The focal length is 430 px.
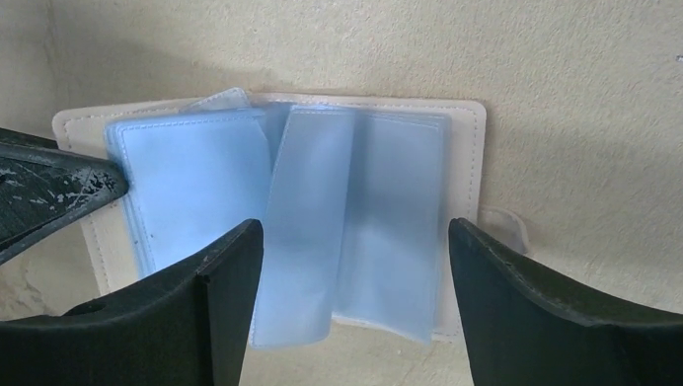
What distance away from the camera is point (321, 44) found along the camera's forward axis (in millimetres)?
160

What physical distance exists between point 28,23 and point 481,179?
0.209 meters

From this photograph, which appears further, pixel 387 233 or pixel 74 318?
pixel 387 233

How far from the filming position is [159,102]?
0.622 ft

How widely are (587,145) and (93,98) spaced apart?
209 millimetres

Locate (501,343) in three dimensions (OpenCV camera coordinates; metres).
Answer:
(0.036, 0.034, 0.095)

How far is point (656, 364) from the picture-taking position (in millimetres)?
49

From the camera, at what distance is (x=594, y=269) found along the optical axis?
0.161 m

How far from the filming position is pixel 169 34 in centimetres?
17.6

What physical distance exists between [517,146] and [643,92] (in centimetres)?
4.2

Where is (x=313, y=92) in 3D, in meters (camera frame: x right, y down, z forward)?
(-0.011, -0.039, 0.168)

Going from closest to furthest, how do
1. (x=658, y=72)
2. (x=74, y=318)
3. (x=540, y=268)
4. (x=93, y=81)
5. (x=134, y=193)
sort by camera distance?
(x=74, y=318)
(x=540, y=268)
(x=658, y=72)
(x=134, y=193)
(x=93, y=81)

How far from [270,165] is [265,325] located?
6.4 cm

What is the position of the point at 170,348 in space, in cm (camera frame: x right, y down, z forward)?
(-3.1, 2.8, 7.9)

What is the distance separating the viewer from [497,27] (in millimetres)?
140

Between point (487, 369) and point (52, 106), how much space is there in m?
0.219

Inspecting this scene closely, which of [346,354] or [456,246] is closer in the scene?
[456,246]

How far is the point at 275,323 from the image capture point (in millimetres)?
173

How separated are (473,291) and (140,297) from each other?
0.083m

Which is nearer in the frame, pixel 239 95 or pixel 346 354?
pixel 239 95

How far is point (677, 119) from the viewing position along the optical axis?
5.29 inches

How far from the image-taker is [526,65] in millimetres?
142

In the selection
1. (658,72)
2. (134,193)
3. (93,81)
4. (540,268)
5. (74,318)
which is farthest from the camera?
(93,81)
